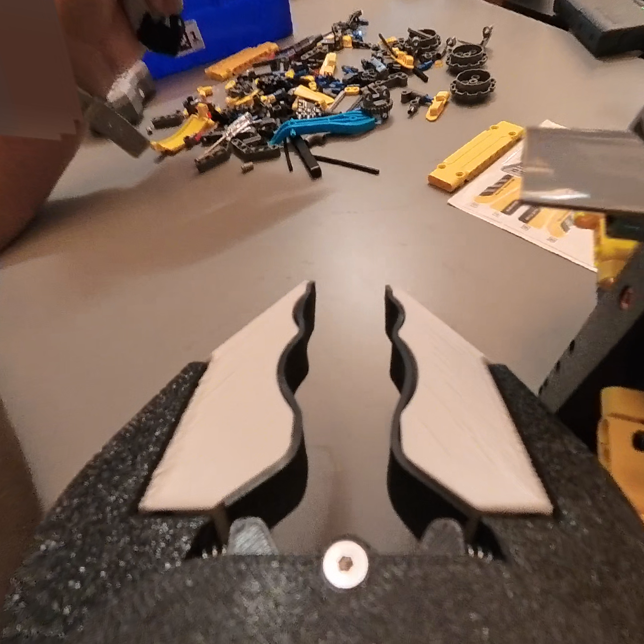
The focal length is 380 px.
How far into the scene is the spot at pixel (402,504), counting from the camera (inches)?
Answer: Roughly 3.0 inches.
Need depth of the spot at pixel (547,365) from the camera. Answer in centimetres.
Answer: That's 17.9 centimetres.
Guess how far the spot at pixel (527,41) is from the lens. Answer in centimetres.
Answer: Close to 38.2 centimetres.
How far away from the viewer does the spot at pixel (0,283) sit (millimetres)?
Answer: I'd estimate 309 millimetres.
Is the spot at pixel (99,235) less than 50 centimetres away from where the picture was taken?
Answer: yes
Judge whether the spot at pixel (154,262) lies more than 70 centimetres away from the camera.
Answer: no
